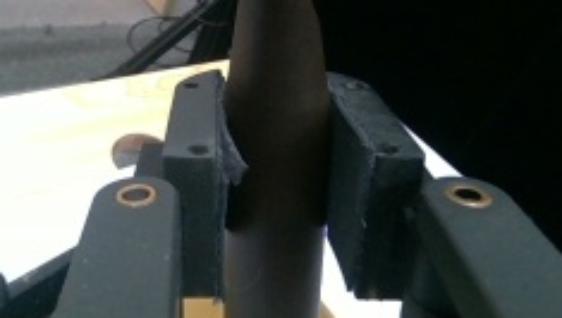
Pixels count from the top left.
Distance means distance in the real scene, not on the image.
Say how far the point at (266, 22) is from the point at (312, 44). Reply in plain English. roughly 0.009 meters
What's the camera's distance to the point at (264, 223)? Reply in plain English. It's roughly 0.097 meters from the lens.
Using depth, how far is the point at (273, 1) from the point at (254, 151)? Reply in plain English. Best guess: 0.027 meters.
